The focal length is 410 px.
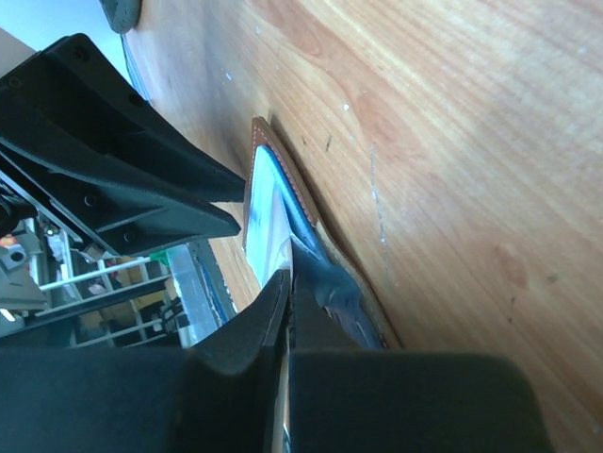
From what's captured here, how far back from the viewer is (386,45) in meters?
0.094

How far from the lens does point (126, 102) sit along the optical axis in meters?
0.211

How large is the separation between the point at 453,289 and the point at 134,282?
490.7 cm

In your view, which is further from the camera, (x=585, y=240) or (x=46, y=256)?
(x=46, y=256)

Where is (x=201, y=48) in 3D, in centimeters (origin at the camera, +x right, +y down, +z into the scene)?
(-6.1, -10.8, 24.7)

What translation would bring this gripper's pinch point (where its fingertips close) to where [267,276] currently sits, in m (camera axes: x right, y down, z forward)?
(-0.013, 0.005, 0.045)

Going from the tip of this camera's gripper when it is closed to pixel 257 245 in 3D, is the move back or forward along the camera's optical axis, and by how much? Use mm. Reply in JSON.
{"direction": "forward", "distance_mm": 52}

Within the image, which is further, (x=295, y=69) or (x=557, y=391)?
(x=295, y=69)

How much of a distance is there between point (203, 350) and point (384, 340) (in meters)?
0.067

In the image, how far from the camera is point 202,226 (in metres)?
0.204

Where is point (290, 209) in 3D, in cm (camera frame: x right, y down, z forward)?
(-0.4, -0.7, 15.2)

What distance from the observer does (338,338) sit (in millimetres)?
84

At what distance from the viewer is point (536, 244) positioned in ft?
0.234

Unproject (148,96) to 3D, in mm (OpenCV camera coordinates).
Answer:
(-216, -183, 573)

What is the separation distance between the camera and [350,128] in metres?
0.117

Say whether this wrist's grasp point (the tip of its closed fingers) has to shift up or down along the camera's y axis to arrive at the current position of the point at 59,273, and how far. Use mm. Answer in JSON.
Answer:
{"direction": "down", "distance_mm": 456}

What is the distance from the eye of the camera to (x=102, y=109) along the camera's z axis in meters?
0.211

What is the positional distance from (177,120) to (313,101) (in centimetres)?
29.2

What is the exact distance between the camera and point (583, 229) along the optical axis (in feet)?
0.206

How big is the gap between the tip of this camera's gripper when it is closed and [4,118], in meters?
0.145

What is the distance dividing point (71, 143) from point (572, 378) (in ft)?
0.678

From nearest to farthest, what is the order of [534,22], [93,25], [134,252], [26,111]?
[534,22] → [26,111] → [134,252] → [93,25]

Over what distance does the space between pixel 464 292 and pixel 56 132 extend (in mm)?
188

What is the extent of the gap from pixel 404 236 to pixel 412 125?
0.096 feet

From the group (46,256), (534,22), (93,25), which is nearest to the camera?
(534,22)

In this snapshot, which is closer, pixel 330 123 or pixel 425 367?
pixel 425 367

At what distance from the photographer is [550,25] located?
0.195 ft
